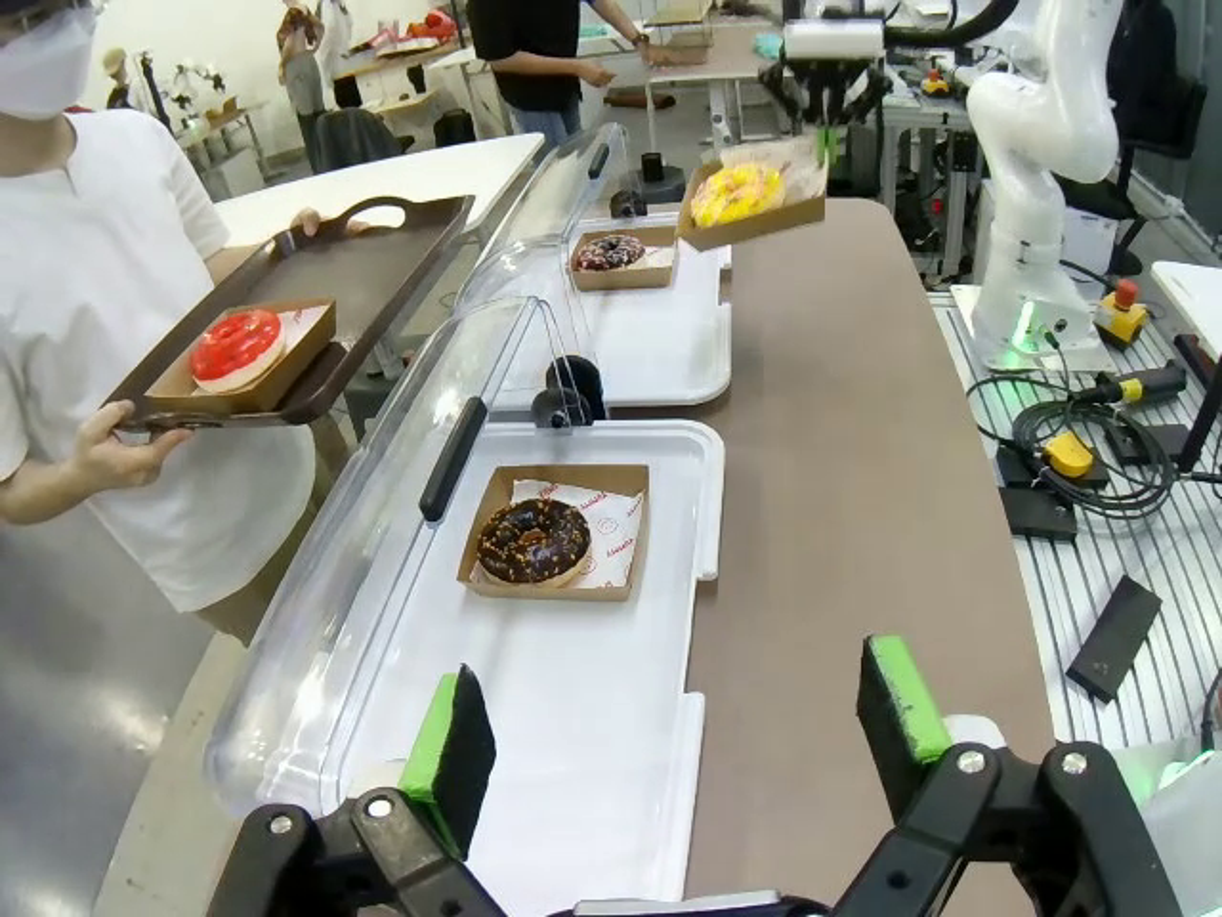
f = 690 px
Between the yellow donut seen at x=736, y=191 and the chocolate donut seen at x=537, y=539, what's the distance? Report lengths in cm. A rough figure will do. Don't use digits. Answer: Thirty-six centimetres
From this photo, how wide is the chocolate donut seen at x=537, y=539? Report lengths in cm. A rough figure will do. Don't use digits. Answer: Nine centimetres
